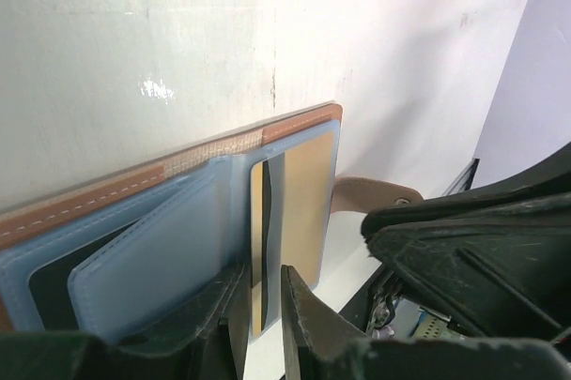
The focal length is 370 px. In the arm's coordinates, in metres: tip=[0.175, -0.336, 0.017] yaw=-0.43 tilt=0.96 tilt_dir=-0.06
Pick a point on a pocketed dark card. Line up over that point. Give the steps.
Pocketed dark card: pixel (48, 283)
Going straight down, the gripper lands at: (257, 265)
Offset right in the picture ≈ -0.072 m
Offset up in the picture ≈ 0.043 m (measured parallel to the ground, though from here the point appears below the landing spot)
Picture right, in the arm's axes = (cos(yaw), sin(yaw)) = (cos(-0.43), sin(-0.43)) = (0.909, -0.417)
Picture up, in the arm's axes = (-sin(yaw), cos(yaw)) = (0.417, 0.909)
Move = offset right · picture right + offset up · picture up = -0.072 · (0.909, -0.417) + 0.043 · (0.417, 0.909) = (-0.048, 0.069) m
Target = tip + move = (0.175, -0.336) + (-0.048, 0.069) = (0.127, -0.267) m
Distance to move = √((-0.048)² + 0.069²) = 0.084 m
Lined up before the move (within 0.02 m)? 0.084 ≥ 0.02, so no
